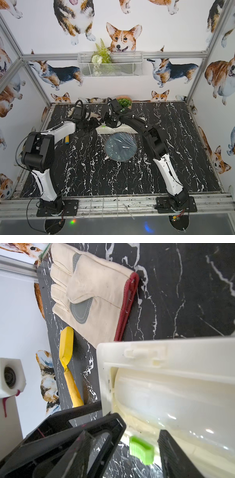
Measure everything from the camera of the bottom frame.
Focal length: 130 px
Operator: Is the beige glove located at (x=93, y=293) positioned less than 27 centimetres from the arm's fingertips?
Robot: yes
